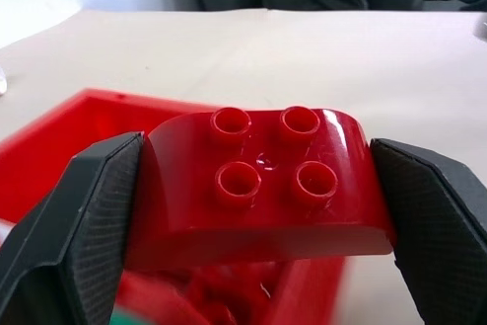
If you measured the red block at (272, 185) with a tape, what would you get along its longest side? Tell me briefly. It's about 5.5 cm long.
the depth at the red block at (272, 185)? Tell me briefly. Roughly 8.2 cm from the viewpoint.
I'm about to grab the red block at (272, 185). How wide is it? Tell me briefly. Looks like 3.4 cm.
